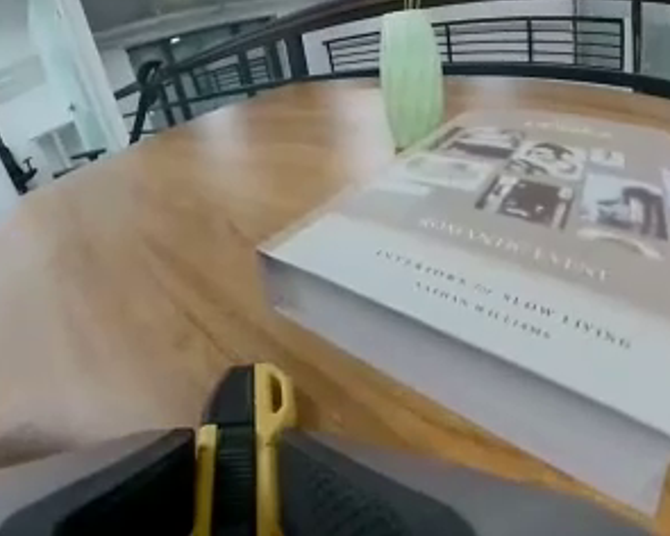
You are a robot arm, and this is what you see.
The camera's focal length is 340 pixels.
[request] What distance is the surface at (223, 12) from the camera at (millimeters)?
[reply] About 5445 mm.
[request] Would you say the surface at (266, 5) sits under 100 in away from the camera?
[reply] No
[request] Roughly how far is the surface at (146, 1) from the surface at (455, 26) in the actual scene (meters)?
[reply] 5.555 m or so.
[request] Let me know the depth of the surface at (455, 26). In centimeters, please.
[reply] 587.9 cm.
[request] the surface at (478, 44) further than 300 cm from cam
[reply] Yes
